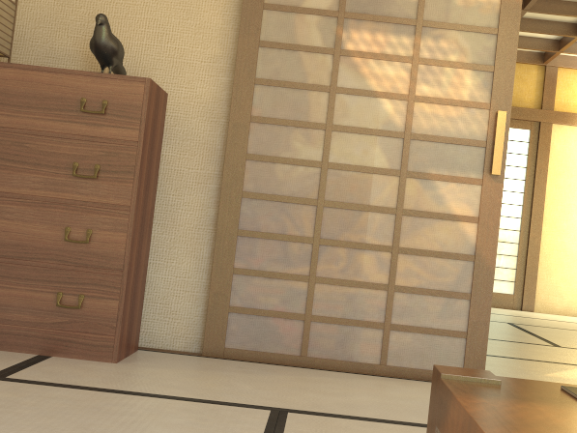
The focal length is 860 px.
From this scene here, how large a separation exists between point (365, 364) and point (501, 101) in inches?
54.7

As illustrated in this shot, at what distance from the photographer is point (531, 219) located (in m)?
9.89

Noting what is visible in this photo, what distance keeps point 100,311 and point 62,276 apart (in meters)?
0.22

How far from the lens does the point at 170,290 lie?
416 cm

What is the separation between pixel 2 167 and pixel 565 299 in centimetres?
778

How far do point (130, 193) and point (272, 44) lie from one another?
3.40 feet

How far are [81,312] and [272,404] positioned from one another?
99 centimetres

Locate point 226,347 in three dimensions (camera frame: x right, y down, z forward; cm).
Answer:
(-29, 61, 404)

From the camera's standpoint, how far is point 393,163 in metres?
4.02

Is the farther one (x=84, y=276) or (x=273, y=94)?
(x=273, y=94)

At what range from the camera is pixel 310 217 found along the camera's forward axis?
159 inches

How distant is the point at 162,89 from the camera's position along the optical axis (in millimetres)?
3863

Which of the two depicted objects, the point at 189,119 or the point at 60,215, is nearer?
the point at 60,215

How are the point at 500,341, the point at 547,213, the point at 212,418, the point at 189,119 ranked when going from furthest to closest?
the point at 547,213 → the point at 500,341 → the point at 189,119 → the point at 212,418

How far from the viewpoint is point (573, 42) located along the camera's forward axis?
8.77m

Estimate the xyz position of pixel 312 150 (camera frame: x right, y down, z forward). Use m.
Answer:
(0.11, -0.31, 4.05)

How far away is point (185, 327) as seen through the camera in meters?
4.15

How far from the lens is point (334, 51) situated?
4044 millimetres

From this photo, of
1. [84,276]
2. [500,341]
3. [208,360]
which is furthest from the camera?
[500,341]

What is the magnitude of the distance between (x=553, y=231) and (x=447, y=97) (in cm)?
640

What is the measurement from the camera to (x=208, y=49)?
4.18m

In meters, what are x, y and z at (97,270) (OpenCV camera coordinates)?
(-0.79, 0.22, 3.58)

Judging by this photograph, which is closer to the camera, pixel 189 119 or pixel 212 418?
pixel 212 418
